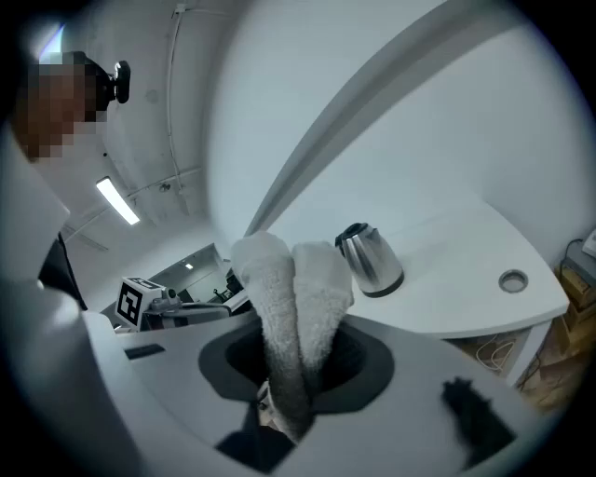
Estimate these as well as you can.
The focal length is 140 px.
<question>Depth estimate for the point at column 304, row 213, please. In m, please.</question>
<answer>1.10</answer>
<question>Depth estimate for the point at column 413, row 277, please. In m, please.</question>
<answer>0.34</answer>
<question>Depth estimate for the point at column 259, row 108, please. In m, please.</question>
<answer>0.70</answer>
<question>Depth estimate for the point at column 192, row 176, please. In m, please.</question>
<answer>2.03</answer>
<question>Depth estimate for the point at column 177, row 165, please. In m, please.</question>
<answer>1.65</answer>
